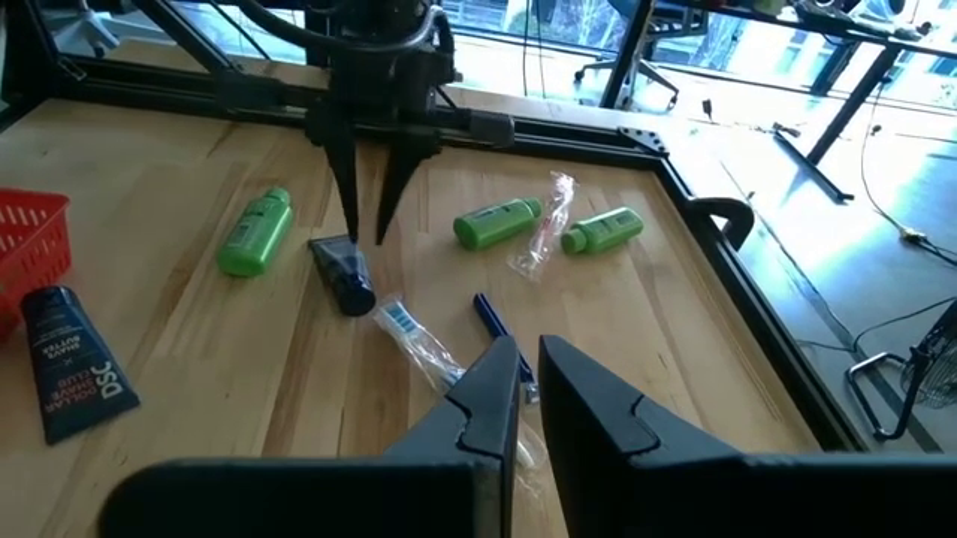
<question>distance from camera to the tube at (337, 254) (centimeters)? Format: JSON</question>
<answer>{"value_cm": 40.3}</answer>
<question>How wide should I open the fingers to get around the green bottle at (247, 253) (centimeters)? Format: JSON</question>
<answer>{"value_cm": 3.9}</answer>
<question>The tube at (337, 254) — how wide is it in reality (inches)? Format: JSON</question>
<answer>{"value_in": 1.4}</answer>
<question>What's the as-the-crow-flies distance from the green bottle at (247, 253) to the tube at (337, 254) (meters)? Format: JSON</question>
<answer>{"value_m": 0.068}</answer>
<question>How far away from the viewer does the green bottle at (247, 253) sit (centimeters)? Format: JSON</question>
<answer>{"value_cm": 38.2}</answer>
